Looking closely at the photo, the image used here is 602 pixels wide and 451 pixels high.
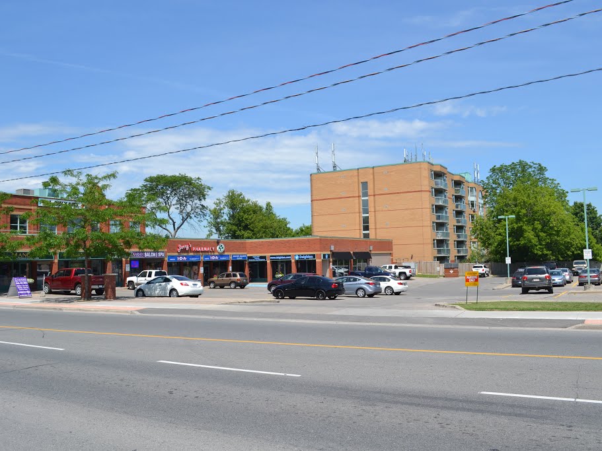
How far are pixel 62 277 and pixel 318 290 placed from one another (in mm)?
20095

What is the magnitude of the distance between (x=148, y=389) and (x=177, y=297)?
27112 millimetres

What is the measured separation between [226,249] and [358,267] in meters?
15.9

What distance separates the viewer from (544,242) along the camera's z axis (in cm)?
7104

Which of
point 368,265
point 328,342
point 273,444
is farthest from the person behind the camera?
point 368,265

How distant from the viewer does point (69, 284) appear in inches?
1556

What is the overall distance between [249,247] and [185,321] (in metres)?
39.0

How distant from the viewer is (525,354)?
11167 millimetres

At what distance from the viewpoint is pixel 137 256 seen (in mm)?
52171

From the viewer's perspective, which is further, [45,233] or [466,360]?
[45,233]

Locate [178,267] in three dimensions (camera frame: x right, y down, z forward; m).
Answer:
(-12.39, 4.29, 55.29)

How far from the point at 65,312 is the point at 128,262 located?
90.3 ft

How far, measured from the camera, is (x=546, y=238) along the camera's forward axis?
70.8 m

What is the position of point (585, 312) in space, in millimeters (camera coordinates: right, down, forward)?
(9561, 2938, 18494)

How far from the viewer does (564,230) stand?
7106 cm

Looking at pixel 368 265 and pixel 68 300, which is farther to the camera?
pixel 368 265

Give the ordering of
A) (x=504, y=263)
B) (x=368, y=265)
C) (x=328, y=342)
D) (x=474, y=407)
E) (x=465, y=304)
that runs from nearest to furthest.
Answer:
(x=474, y=407)
(x=328, y=342)
(x=465, y=304)
(x=368, y=265)
(x=504, y=263)

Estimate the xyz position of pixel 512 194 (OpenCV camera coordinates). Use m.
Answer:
(27.81, -4.08, 72.20)

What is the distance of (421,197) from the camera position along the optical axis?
80.0m

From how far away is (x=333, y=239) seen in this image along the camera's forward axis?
186 feet

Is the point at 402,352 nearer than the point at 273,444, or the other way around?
the point at 273,444

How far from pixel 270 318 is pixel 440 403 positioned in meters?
13.9

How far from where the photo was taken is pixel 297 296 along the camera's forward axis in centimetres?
3287
